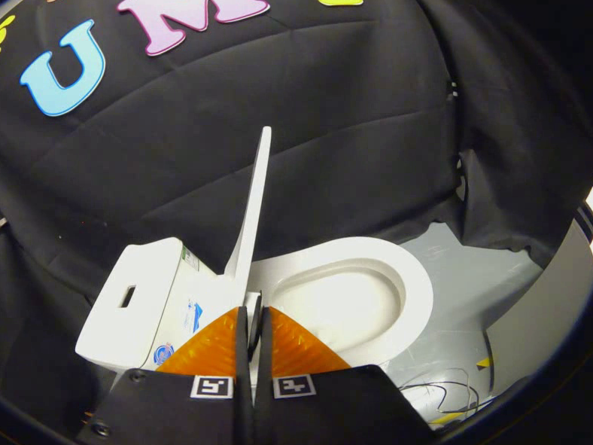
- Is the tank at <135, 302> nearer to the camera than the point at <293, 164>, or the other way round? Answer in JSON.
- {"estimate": "tank at <135, 302>"}
